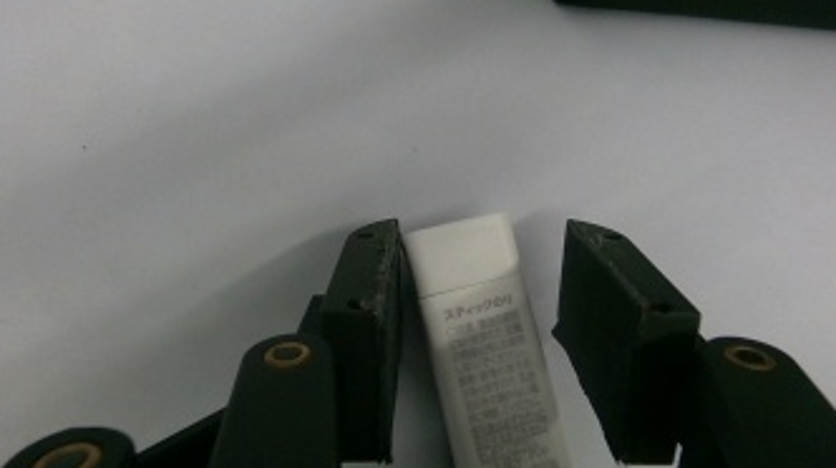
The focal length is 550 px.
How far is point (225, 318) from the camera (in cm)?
11.2
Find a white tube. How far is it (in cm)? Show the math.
Location: (494, 368)
Endpoints: (439, 392), (545, 370)
Size in the image = sqrt((545 - 439)^2 + (392 - 370)^2) = 108 px
Real size ≈ 1.9 cm
Distance = focal length * real size / size in the image = 550 * 1.9 / 108 = 9.7 cm
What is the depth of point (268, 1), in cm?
11.8
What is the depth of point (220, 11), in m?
0.117
